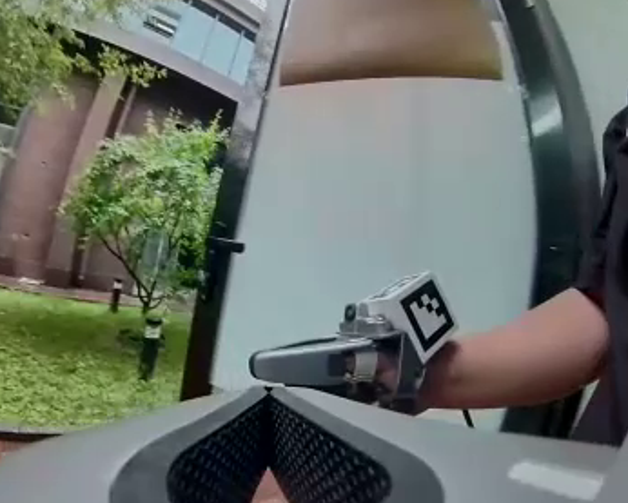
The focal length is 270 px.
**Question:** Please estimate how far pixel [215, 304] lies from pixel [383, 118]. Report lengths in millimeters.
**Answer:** Approx. 562 mm

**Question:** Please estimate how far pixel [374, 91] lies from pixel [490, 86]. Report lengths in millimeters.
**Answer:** Approx. 259 mm

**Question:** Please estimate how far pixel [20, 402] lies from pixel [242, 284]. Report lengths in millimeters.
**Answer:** Approx. 1744 mm

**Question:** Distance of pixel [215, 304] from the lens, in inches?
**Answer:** Approx. 23.6 in

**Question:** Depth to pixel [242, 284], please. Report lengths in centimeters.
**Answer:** Approx. 59.5 cm

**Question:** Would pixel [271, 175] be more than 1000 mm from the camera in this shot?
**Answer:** Nope

